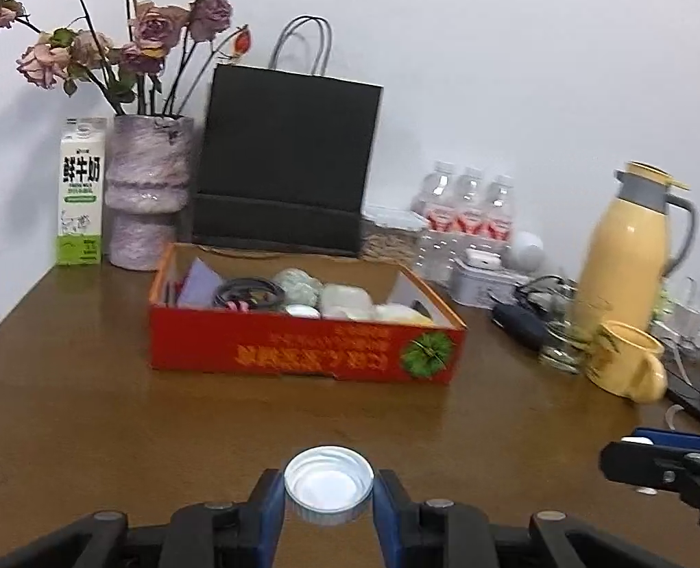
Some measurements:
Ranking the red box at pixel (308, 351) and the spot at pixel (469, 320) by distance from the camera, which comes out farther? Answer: The spot at pixel (469, 320) is further away.
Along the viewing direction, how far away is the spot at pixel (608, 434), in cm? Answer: The depth is 51.9 centimetres.
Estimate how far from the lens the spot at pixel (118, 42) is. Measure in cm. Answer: The camera is 72.1 centimetres from the spot at pixel (118, 42).
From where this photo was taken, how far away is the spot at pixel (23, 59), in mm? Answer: It's 508 millimetres away.
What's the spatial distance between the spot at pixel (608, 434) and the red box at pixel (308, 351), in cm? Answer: Somewhere around 35.7 centimetres.
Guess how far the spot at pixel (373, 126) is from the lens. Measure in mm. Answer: 748 millimetres from the camera.
